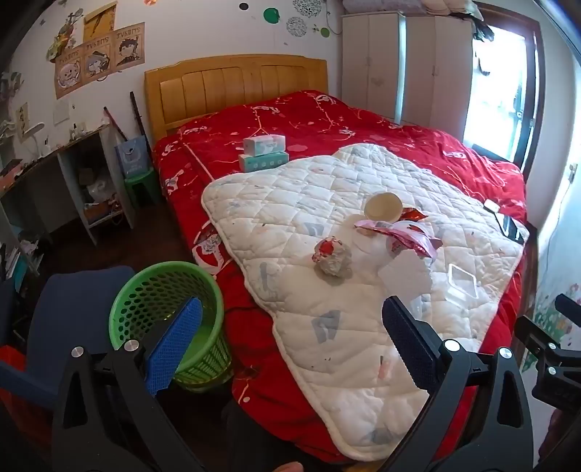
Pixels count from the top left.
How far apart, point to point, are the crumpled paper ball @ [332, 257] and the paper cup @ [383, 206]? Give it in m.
0.179 metres

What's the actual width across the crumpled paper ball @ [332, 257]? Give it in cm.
6.3 centimetres

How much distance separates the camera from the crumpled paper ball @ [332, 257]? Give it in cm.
30.6 centimetres

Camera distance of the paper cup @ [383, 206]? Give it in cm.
40.7 centimetres

